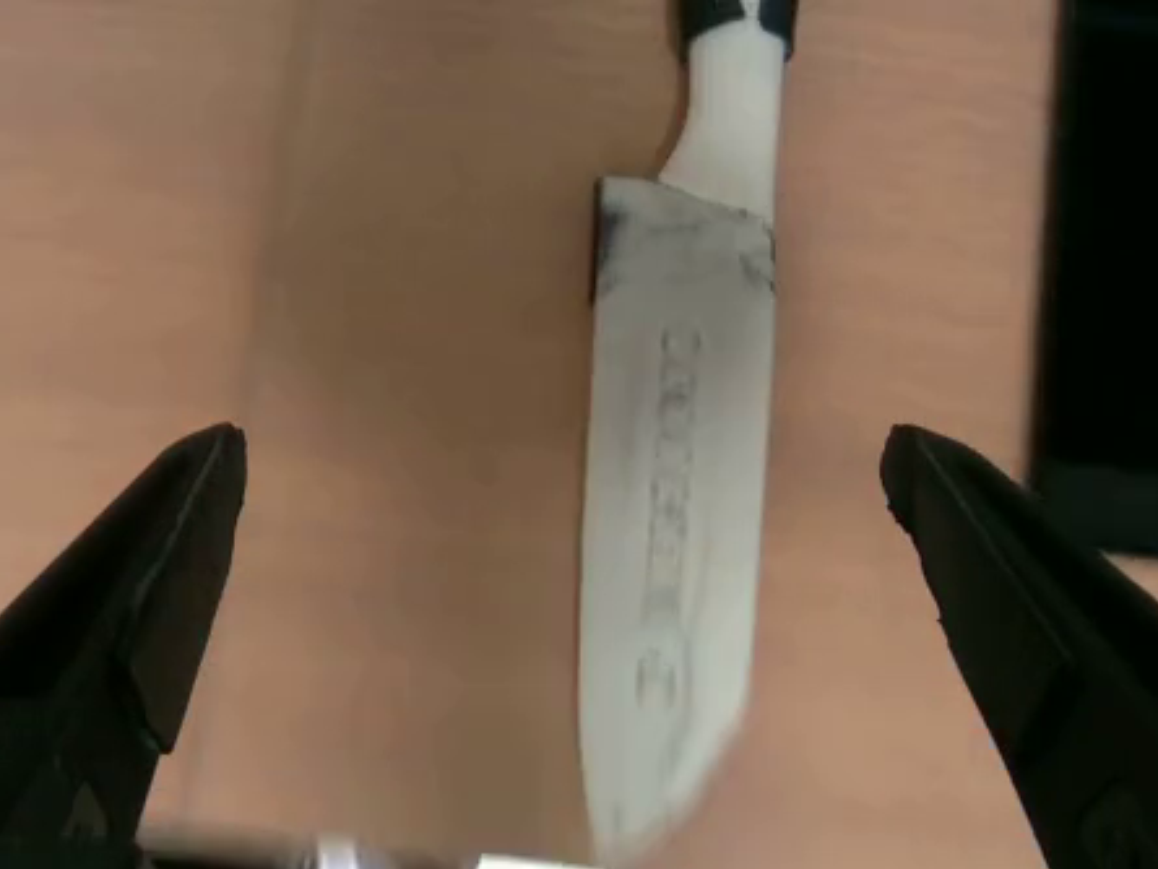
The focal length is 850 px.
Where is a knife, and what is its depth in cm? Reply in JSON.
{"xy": [680, 521], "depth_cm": 22.4}
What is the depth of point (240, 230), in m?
0.242
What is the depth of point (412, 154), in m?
0.246
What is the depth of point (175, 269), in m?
0.239
